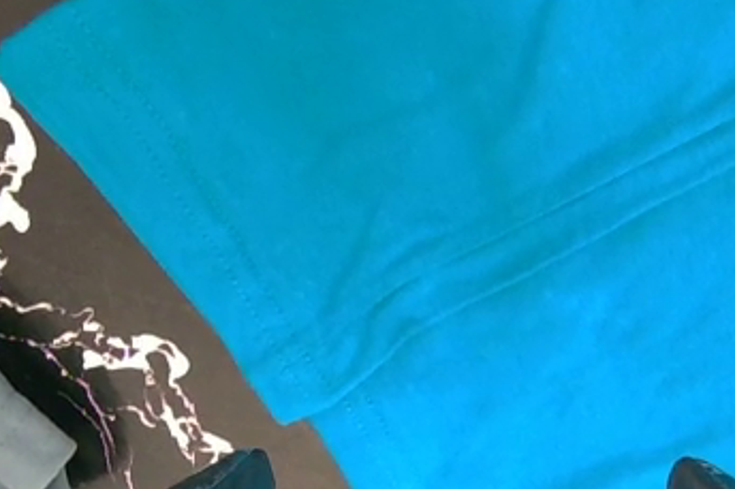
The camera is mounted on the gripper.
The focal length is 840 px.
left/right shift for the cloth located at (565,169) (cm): 2.3 right
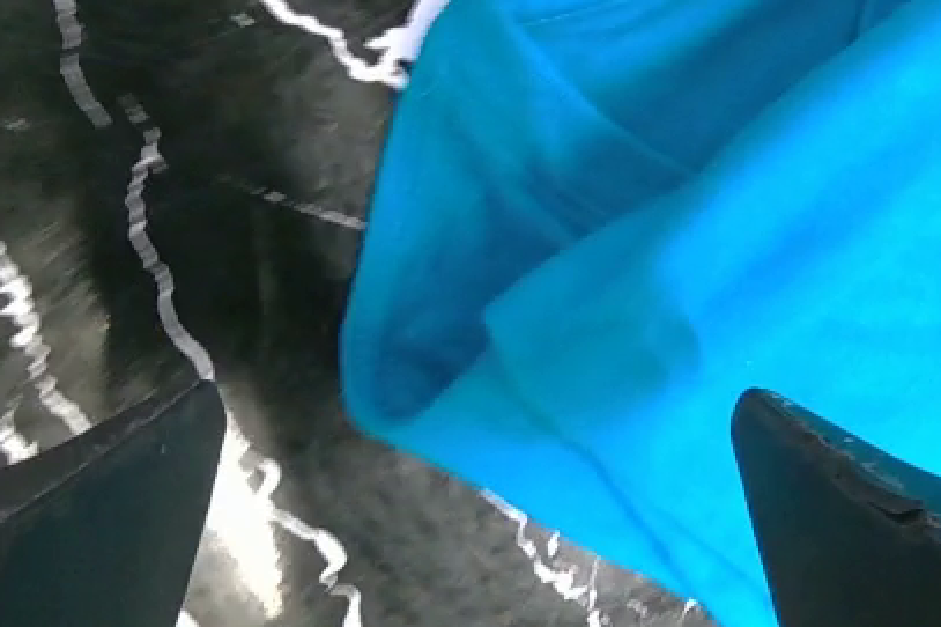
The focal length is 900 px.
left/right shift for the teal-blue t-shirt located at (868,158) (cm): 6.8 right
